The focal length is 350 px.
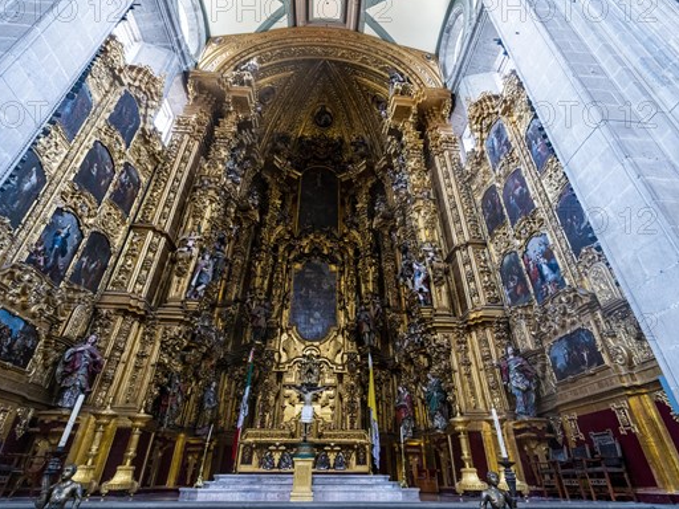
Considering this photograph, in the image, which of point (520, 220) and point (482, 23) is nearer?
point (520, 220)

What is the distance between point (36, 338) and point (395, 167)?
12.2 metres

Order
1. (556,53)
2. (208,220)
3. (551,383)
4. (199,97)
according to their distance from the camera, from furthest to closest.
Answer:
(199,97), (208,220), (551,383), (556,53)

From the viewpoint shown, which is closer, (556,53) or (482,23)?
(556,53)

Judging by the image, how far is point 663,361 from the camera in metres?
3.31

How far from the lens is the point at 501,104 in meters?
10.4

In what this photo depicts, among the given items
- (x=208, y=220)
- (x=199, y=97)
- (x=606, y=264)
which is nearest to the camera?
(x=606, y=264)

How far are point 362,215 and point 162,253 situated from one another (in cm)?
1011

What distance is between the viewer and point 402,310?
44.9 feet

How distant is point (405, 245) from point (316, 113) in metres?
9.87

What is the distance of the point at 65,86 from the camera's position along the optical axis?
558cm

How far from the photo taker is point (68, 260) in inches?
303

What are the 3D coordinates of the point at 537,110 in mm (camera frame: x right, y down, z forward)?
(2990, -2166, 5326)

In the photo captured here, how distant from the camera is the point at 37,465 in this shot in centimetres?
632

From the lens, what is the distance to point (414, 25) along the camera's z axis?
15598mm

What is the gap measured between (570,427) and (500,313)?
300 cm

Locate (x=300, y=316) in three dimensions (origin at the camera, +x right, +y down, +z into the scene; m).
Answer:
(-1.70, 2.70, 15.38)

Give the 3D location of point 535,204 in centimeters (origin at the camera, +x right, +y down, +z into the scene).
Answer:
(476, -121, 858)

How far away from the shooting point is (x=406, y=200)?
13.0m

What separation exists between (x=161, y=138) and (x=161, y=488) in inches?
393

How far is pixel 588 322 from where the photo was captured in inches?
256

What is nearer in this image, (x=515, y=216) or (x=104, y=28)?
(x=104, y=28)

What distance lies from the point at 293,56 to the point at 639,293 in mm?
16672
